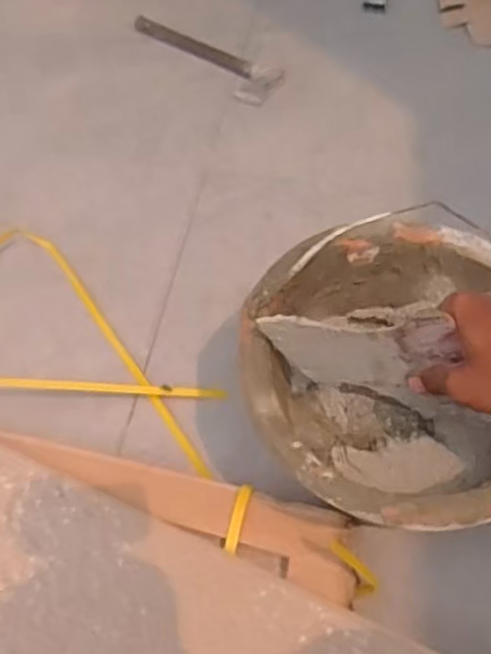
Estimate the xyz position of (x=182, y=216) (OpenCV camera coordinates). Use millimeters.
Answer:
(-74, -131, 807)

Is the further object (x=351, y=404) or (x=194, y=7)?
(x=194, y=7)

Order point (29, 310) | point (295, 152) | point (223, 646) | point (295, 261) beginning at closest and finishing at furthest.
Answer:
point (223, 646), point (295, 261), point (29, 310), point (295, 152)

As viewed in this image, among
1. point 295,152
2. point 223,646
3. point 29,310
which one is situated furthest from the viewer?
point 295,152

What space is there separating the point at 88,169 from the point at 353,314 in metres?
0.42

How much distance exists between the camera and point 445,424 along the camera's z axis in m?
0.56

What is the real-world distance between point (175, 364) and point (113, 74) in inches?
19.71

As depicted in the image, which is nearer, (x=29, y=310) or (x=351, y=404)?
(x=351, y=404)

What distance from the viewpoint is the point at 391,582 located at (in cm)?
56.2

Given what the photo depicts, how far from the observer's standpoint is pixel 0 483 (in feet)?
1.93

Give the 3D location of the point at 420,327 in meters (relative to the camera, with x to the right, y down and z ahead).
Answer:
(0.114, 0.000, 0.457)

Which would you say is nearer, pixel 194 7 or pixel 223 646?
pixel 223 646

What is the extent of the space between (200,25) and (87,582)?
0.83 metres

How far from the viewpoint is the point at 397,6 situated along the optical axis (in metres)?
1.06

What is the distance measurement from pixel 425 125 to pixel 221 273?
0.35 metres

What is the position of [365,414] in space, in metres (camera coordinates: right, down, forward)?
(0.093, 0.068, 0.548)

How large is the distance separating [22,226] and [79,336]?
18.0 cm

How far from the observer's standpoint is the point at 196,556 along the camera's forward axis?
0.55 metres

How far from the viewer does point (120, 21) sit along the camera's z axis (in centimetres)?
104.6

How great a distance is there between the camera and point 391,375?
1.690 ft

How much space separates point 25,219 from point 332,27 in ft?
1.80

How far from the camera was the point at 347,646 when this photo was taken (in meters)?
0.50

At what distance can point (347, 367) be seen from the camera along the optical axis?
0.51m
